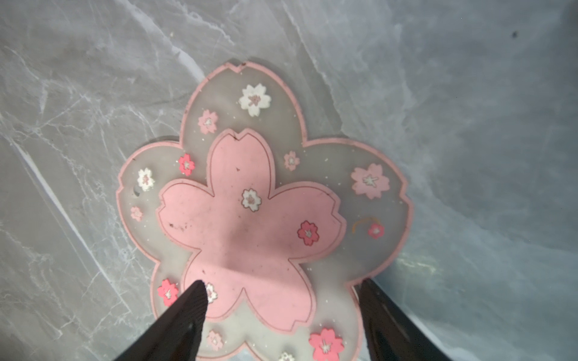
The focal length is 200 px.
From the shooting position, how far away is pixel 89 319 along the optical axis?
13.9cm

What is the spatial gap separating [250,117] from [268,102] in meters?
0.01

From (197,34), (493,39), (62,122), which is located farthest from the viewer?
(62,122)

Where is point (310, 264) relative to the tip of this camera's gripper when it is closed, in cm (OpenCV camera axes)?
(1.5, -0.9, 0.6)

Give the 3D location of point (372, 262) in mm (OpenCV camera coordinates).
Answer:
(42, 38, 95)

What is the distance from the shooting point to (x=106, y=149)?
0.397 feet

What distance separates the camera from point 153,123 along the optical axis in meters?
0.11

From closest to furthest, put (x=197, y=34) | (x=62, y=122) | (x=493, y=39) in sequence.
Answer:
1. (x=493, y=39)
2. (x=197, y=34)
3. (x=62, y=122)

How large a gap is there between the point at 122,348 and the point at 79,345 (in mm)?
39

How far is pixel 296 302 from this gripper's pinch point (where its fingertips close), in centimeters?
1.7

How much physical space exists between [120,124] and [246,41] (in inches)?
3.34

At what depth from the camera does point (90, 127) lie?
0.12m

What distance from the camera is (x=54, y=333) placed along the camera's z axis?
14.8cm

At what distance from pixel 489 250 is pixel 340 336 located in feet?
0.25

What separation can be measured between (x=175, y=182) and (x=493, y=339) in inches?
6.49

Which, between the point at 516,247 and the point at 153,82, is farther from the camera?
the point at 153,82

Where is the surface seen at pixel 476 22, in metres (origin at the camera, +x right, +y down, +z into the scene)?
(0.075, -0.055, 0.078)

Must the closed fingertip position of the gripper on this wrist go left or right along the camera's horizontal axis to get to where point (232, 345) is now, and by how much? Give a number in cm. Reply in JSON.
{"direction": "left", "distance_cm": 2.7}

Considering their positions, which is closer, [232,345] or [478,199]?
[478,199]

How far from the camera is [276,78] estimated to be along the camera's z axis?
9.6 centimetres

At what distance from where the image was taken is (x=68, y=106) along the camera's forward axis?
0.12 meters

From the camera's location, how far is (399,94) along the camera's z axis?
86 millimetres

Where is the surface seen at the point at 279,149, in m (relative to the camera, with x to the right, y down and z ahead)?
(-0.001, -0.011, 0.099)

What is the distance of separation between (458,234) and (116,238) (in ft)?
0.60

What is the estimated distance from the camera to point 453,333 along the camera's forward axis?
91 millimetres

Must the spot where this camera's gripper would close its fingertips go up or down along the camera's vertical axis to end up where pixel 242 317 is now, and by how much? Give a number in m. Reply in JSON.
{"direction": "down", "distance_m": 0.024}

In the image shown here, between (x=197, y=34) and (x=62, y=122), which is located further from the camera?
(x=62, y=122)
